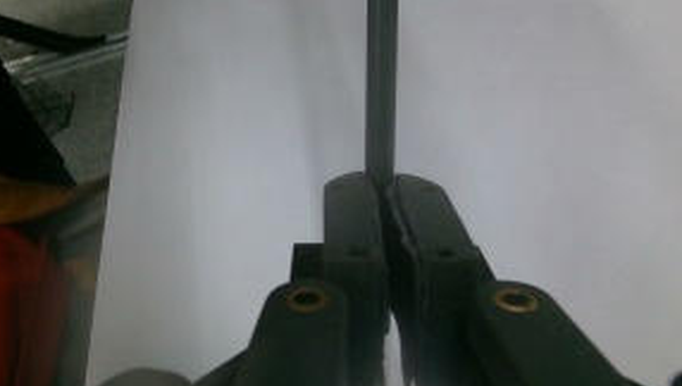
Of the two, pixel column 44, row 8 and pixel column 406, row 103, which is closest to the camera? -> Pixel column 406, row 103
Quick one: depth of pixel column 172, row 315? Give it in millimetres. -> Approx. 208 millimeters
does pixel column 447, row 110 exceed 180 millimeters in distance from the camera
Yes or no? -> Yes
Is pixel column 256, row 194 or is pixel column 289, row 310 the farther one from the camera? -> Pixel column 256, row 194
